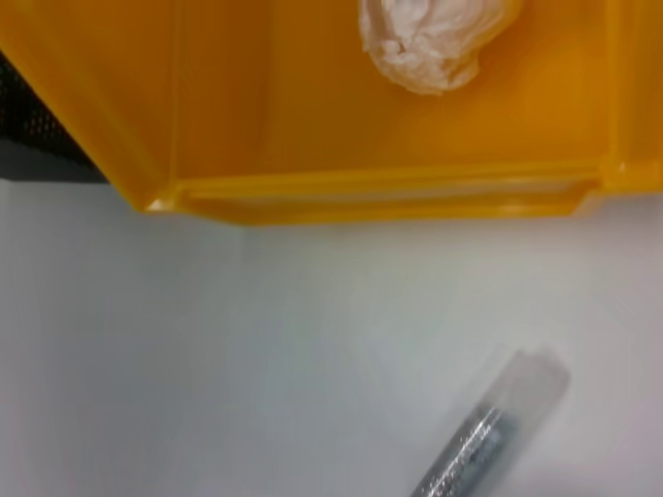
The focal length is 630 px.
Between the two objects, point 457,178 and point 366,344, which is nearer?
point 457,178

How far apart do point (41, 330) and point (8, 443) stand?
49 millimetres

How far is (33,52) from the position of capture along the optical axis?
0.141m

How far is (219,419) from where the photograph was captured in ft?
0.766

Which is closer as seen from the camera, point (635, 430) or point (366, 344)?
point (635, 430)

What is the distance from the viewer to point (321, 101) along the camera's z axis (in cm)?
22.9

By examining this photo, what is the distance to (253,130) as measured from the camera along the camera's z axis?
0.225m

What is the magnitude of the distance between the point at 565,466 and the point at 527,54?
5.14 inches

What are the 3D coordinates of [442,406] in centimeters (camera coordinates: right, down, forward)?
(3.4, 5.2, 20.7)

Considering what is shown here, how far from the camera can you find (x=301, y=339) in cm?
22.6

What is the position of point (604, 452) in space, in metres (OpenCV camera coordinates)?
(0.080, 0.061, 0.190)

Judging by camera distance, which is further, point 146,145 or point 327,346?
point 327,346

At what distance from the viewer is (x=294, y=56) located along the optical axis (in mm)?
234

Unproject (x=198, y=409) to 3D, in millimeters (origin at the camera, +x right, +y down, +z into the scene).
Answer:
(-53, 60, 237)

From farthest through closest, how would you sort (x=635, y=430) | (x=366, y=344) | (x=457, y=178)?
(x=366, y=344) > (x=635, y=430) > (x=457, y=178)

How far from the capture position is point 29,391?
263 millimetres

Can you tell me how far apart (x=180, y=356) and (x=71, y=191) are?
88mm

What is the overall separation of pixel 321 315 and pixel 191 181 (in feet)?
0.239

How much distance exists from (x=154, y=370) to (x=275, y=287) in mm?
59

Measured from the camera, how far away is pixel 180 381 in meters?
0.241

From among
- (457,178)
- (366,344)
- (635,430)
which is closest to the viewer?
(457,178)

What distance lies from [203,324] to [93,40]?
118 millimetres

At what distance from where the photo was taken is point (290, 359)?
0.227m
